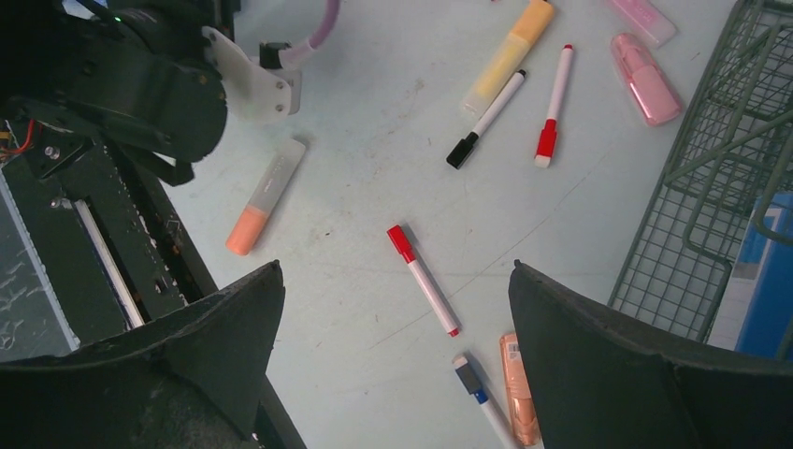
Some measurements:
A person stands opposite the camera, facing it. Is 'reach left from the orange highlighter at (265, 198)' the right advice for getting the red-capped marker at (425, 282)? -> Yes.
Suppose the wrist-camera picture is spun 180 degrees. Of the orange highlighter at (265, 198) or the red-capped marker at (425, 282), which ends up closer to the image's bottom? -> The orange highlighter.
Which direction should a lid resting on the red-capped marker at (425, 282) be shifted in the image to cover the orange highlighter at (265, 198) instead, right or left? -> Left.
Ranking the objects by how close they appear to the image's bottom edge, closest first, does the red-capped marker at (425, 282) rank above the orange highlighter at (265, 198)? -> Yes.
